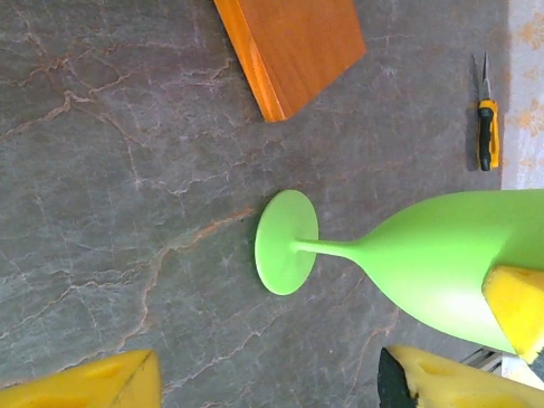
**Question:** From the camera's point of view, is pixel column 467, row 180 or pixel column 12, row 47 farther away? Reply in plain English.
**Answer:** Looking at pixel column 12, row 47 and pixel column 467, row 180, the one further back is pixel column 467, row 180.

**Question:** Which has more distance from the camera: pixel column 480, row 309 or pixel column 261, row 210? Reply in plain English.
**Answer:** Of the two, pixel column 261, row 210 and pixel column 480, row 309, the farther is pixel column 261, row 210.

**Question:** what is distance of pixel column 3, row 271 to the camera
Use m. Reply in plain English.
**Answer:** The camera's distance to pixel column 3, row 271 comes out to 0.186 metres.

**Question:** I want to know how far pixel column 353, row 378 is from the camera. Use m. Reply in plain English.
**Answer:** In this image, the depth of pixel column 353, row 378 is roughly 0.397 metres.

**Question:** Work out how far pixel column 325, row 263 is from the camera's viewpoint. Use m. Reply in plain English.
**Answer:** The distance from the camera to pixel column 325, row 263 is 0.359 metres.

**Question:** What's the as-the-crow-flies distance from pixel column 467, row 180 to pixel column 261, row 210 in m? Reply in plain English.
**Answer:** Between pixel column 467, row 180 and pixel column 261, row 210, the distance is 0.397 metres.

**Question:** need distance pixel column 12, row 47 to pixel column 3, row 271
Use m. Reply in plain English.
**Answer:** The distance from pixel column 12, row 47 to pixel column 3, row 271 is 0.097 metres.

